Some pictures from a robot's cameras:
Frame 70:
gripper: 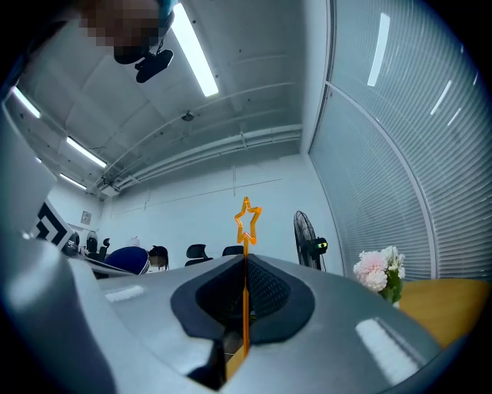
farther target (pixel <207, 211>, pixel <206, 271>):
Pixel <207, 211>.
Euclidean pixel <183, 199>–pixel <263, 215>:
1.75 metres.
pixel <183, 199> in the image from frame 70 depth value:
2.38 metres.
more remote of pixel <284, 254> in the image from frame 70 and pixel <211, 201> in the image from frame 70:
Pixel <211, 201> in the image from frame 70.
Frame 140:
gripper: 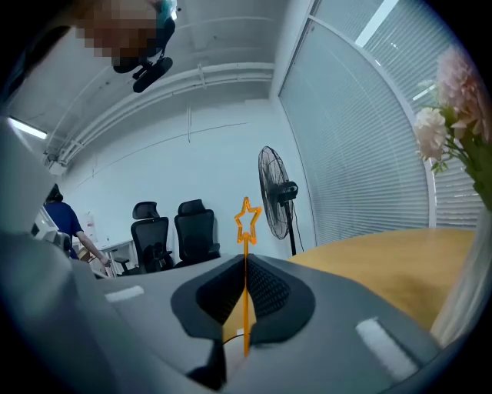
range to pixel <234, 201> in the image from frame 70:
2.08 metres.
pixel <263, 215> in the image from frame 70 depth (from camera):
1.86 metres.
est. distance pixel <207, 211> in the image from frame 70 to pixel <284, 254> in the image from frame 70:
1.49 metres.
